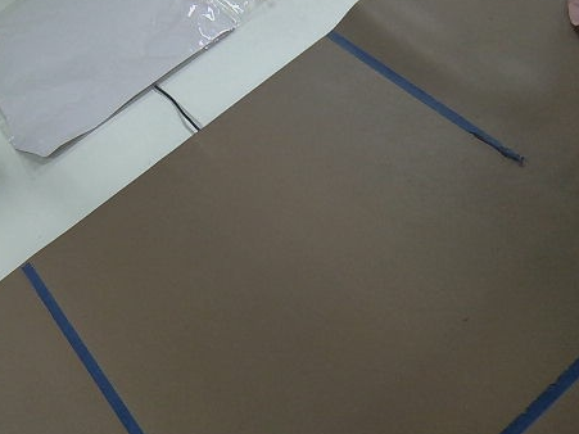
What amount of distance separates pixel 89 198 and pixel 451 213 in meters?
0.435

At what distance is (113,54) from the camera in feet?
2.765

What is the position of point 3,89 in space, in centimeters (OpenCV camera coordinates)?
(-41.0, -18.3, 84.2)

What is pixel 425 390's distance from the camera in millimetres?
458

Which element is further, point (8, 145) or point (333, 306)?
point (8, 145)

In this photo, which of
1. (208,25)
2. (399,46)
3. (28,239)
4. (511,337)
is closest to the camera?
(511,337)

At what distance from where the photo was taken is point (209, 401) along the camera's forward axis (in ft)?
1.561

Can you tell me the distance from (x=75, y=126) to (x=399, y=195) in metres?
0.464

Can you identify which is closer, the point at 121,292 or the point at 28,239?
the point at 121,292

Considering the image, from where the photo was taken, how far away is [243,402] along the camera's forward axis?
47.2cm

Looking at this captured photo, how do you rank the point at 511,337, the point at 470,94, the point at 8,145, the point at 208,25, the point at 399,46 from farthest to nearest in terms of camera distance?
the point at 208,25 > the point at 8,145 > the point at 399,46 > the point at 470,94 > the point at 511,337

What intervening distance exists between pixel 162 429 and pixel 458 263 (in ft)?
0.919

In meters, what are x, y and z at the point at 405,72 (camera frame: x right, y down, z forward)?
(0.116, -0.146, 0.622)

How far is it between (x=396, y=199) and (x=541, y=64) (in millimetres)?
204

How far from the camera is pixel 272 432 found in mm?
457

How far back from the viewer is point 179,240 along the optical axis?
558mm

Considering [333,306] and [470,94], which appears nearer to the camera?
[333,306]

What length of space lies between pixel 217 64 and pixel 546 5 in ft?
1.308

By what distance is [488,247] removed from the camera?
1.679 ft

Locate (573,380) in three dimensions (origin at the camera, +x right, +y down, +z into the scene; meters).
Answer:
(0.209, 0.121, 0.448)

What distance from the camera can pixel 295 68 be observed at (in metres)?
0.647

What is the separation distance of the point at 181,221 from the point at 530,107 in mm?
345

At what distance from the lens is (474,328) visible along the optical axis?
47.8 cm
